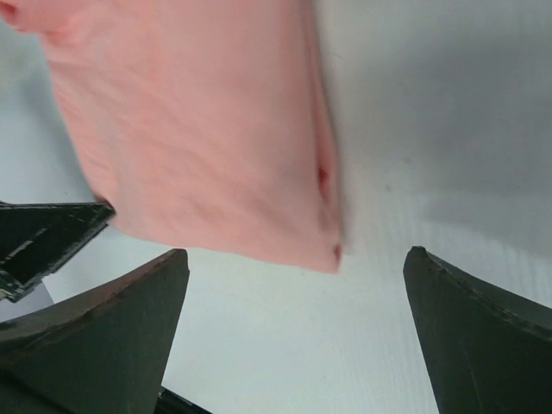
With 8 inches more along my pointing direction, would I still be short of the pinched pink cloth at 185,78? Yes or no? no
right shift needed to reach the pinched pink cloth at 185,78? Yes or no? no
